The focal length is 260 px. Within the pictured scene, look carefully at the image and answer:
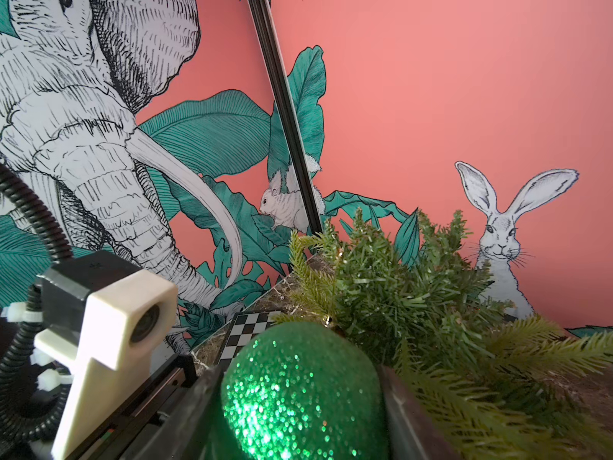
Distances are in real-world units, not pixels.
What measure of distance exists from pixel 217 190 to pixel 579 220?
70.3cm

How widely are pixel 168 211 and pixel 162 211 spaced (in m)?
0.01

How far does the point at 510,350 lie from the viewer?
200 millimetres

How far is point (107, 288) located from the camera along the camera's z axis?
0.10 metres

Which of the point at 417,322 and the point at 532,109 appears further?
the point at 532,109

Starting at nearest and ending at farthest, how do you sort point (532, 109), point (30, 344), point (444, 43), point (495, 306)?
point (30, 344) → point (495, 306) → point (532, 109) → point (444, 43)

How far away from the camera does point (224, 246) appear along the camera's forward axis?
0.72 metres

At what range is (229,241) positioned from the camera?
72.4cm

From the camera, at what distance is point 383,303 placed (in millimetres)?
187

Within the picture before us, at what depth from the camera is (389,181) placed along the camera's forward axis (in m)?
0.62

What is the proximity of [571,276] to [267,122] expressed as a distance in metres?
0.71

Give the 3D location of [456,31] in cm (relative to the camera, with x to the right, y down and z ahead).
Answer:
(23.4, -29.0, 42.5)

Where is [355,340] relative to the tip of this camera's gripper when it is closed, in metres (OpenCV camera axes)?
(0.040, 0.023, 0.096)

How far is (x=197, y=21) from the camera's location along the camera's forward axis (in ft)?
1.87

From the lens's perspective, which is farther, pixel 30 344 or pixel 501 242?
pixel 501 242

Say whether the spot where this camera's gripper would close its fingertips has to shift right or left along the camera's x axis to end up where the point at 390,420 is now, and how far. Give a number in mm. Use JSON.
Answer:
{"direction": "right", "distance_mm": 29}

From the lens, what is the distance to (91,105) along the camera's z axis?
47.6cm

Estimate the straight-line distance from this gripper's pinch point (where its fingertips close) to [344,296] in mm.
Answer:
98

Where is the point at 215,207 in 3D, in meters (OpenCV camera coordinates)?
(-0.245, -0.056, 0.676)

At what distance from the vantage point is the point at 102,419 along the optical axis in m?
0.12

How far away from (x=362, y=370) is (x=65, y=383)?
0.14 meters

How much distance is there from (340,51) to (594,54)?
401 mm

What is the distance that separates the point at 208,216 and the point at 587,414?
67.8 cm

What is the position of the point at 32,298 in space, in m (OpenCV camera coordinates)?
(-0.124, 0.029, 0.109)

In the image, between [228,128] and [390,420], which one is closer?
[390,420]

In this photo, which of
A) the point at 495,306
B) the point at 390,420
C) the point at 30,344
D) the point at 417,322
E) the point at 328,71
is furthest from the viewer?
the point at 328,71

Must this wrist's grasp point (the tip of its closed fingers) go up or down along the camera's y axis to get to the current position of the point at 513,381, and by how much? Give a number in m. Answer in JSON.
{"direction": "down", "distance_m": 0.047}
